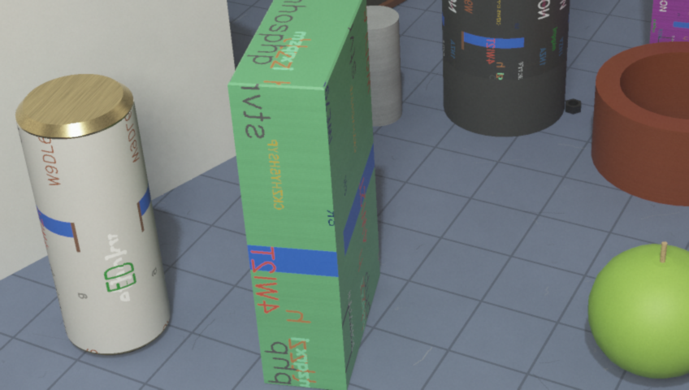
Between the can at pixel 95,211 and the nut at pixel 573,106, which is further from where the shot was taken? The nut.
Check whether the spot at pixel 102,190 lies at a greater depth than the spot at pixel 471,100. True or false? False.
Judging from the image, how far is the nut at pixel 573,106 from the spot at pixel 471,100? Approximately 6.8cm.
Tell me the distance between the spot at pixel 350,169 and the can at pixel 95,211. Approximately 11.7cm.
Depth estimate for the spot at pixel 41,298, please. Approximately 67.3cm.
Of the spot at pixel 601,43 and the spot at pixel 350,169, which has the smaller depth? The spot at pixel 350,169.
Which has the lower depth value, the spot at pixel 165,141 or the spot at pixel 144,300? The spot at pixel 144,300.
